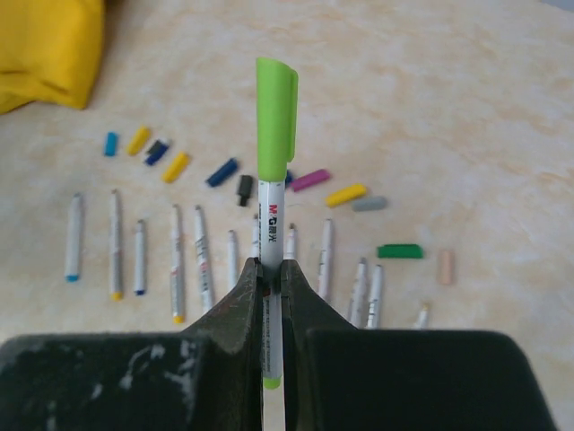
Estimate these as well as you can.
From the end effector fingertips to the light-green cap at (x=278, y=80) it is 0.074m.
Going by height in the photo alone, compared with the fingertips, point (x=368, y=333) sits lower.
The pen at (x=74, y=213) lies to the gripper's left.
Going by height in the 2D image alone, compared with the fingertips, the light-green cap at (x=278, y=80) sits higher.
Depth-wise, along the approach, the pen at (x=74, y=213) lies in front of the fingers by 0.202m.
